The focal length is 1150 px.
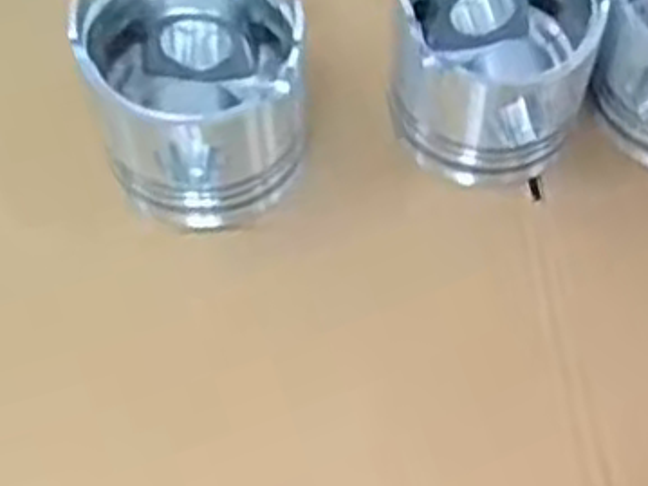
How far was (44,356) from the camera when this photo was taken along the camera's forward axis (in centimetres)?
53.0

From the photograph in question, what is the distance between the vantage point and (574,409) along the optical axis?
0.489 meters

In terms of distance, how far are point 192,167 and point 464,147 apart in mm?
127

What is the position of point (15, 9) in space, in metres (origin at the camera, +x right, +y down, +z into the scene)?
(-0.161, -0.122, 0.639)

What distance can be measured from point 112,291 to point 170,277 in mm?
27

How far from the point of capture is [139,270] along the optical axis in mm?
552

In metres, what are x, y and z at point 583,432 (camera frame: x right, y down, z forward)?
(0.111, 0.081, 0.482)

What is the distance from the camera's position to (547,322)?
1.677ft

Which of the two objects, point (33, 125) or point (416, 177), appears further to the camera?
point (33, 125)

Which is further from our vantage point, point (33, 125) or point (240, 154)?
point (33, 125)

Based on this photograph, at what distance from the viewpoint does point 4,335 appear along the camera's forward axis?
0.534 meters

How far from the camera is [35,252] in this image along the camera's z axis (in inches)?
22.08

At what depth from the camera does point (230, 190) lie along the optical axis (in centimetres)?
53.8

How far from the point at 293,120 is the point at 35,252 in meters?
0.141

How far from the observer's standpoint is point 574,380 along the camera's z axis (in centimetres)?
49.9

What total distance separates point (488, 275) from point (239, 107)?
0.434 ft

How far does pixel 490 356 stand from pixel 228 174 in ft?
0.467

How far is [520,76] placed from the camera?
1.645 feet

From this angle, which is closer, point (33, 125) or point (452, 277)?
point (452, 277)

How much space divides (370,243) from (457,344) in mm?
65

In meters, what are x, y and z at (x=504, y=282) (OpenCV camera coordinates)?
(0.081, 0.018, 0.511)
